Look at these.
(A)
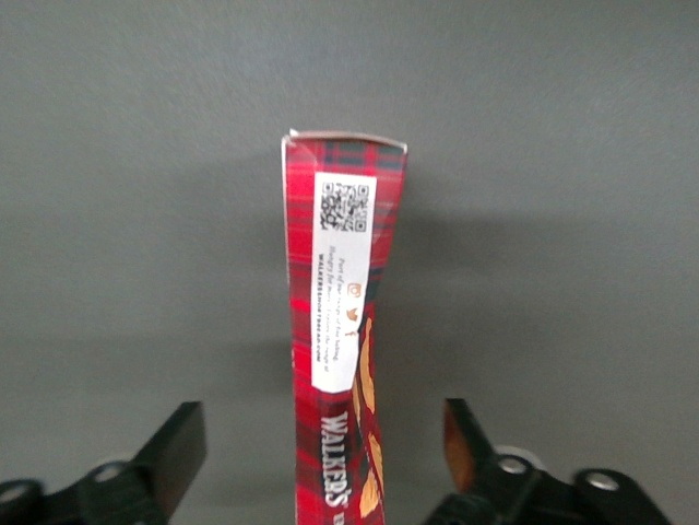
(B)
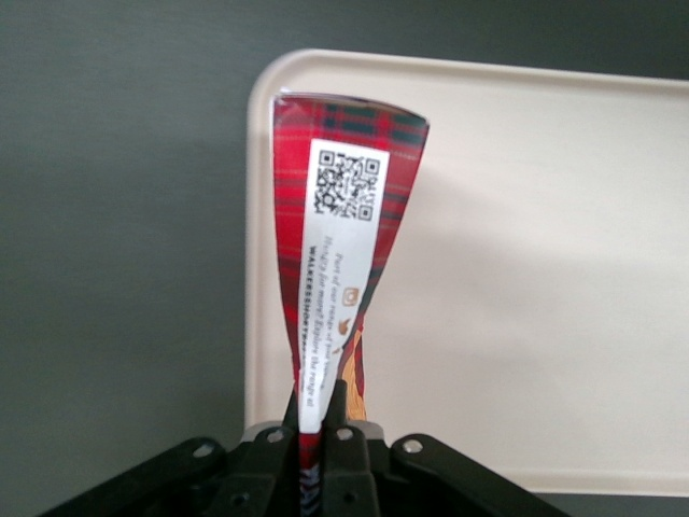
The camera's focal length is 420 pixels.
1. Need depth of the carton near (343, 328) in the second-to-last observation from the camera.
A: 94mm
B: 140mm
B
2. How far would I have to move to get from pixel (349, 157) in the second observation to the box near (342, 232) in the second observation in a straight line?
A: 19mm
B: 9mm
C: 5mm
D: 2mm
A
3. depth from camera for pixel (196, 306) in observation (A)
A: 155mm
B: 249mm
B
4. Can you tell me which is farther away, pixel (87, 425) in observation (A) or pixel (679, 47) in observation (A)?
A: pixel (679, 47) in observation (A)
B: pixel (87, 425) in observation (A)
B
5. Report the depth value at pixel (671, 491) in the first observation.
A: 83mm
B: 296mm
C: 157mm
B
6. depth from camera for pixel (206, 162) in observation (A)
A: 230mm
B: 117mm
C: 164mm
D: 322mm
A
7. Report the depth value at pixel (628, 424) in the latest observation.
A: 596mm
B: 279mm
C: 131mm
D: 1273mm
B
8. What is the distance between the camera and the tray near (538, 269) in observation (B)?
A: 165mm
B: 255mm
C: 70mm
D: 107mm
B
